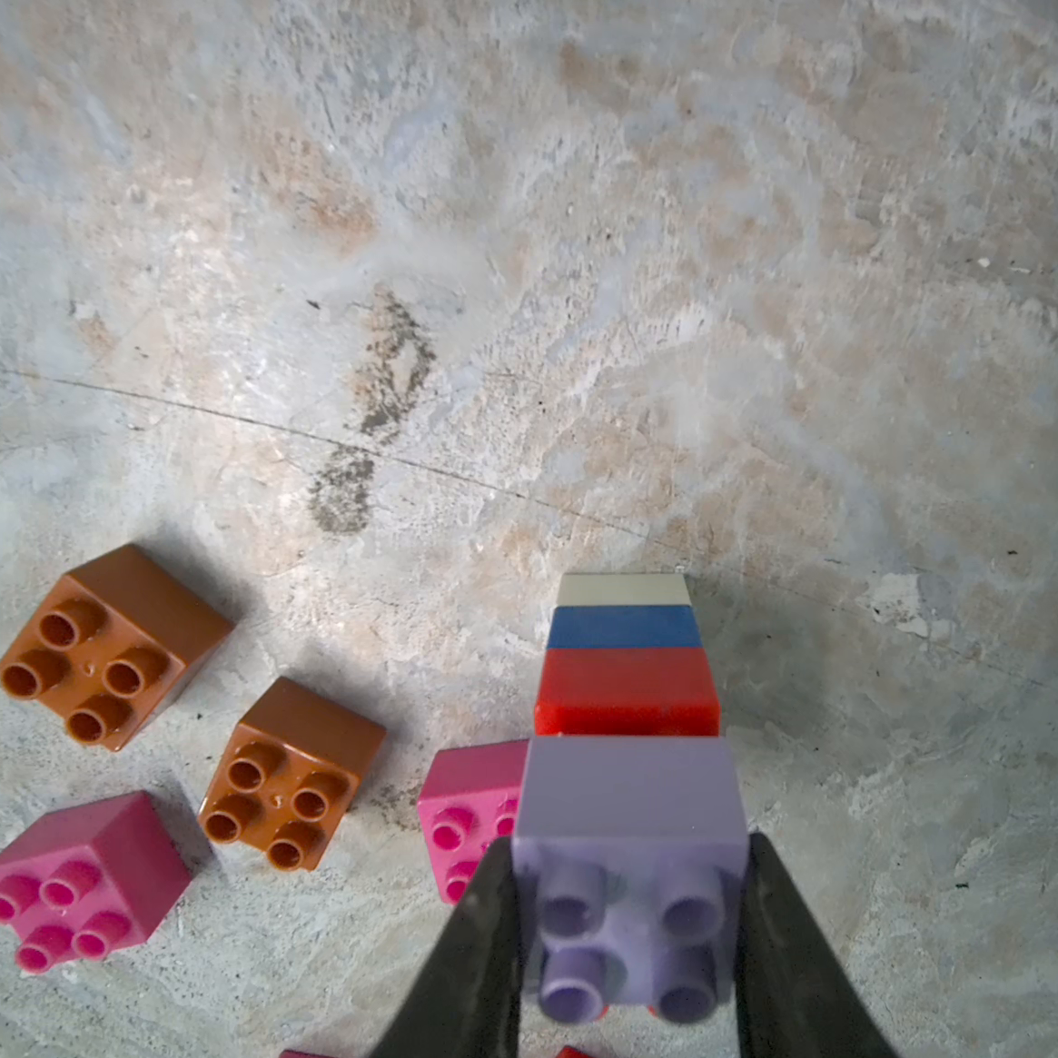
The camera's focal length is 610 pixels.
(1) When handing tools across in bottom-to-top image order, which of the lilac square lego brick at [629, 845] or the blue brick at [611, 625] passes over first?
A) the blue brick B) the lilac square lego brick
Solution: B)
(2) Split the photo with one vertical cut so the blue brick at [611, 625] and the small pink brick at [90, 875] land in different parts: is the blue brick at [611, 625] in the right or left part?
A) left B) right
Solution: B)
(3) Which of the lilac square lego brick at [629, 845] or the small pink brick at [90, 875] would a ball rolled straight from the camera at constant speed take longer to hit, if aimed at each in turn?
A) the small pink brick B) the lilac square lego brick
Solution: A)
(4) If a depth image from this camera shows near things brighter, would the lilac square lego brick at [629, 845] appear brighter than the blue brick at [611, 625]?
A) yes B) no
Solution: A)
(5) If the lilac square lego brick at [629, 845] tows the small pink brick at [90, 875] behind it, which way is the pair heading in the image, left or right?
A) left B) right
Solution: B)
